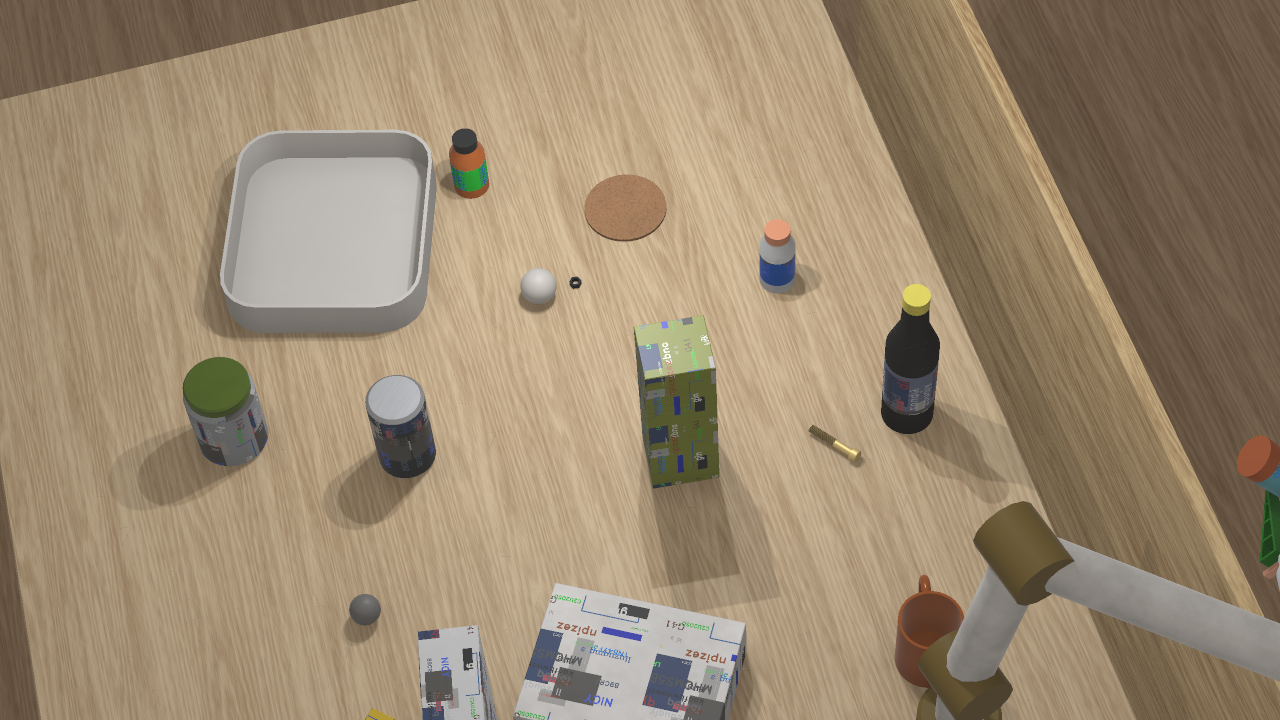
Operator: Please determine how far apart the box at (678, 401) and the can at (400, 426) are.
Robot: 1.0 feet
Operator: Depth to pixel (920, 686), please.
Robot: 8.7 feet
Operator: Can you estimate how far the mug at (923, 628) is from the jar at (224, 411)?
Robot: 2.6 feet
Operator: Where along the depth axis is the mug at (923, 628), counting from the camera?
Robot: 8.8 feet
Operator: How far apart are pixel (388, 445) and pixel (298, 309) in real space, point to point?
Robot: 0.8 feet
